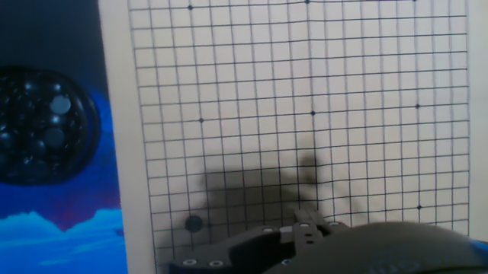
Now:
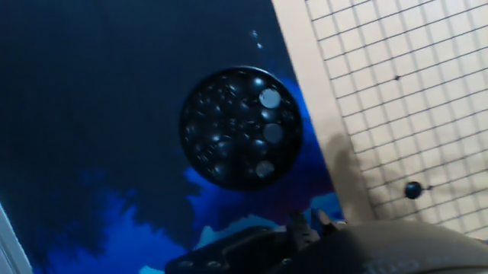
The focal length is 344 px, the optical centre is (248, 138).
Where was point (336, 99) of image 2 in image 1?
[142, 124]
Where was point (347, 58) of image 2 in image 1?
[160, 91]
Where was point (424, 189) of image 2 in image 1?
[204, 225]
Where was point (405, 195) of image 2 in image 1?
[185, 227]
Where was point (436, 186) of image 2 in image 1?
[215, 225]
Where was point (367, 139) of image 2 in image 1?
[163, 168]
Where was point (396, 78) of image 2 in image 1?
[200, 120]
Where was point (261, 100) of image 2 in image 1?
[51, 104]
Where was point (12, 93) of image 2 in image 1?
out of view
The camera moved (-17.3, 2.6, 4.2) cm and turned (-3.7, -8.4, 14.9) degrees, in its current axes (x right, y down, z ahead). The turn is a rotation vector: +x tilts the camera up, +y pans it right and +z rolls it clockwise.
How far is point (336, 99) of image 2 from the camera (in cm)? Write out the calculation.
Match in image 1: (142, 124)
Lens distortion: small
Without the rotation = (142, 124) rotated by (3.7, 8.4, -14.9) degrees = (192, 123)
Parallax in x = 192 - 336 = -144 px
Pixels from centre = 192 - 248 = -56 px
Depth = (focal length * move right - pixels from centre * move ahead) / parallax = (344 * (-17.3) - (-56) * 4.2) / (-144) = (-5951.2 - (-235.2)) / (-144) = -5716 / (-144) = 39.7 cm
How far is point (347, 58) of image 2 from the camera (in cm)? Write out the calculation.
Match in image 1: (160, 91)
Lens distortion: small
Without the rotation = (160, 91) rotated by (3.7, 8.4, -14.9) degrees = (199, 87)
Parallax in x = 199 - 347 = -148 px
Pixels from centre = 199 - 248 = -49 px
Depth = (focal length * move right - pixels from centre * move ahead) / parallax = (344 * (-17.3) - (-49) * 4.2) / (-148) = (-5951.2 - (-205.8)) / (-148) = -5745.4 / (-148) = 38.8 cm
